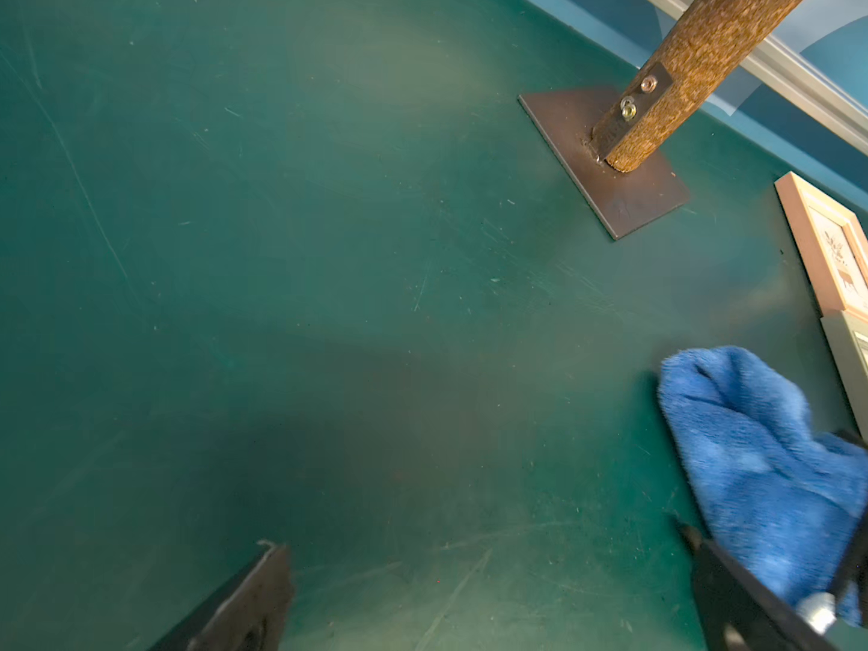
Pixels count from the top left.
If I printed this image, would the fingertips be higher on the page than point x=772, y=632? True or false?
True.
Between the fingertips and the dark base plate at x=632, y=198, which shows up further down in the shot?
In the shot, the fingertips appear further down.
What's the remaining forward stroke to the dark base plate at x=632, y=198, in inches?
Around 10.8 inches forward.
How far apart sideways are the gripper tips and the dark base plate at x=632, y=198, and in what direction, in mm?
Best guess: 116 millimetres right.
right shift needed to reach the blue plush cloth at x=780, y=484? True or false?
True.
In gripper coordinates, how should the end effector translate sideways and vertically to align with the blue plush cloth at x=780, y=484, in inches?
The gripper should go 6.1 inches right and 3.6 inches down.
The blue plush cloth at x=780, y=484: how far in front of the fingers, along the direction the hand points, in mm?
90 millimetres or so.
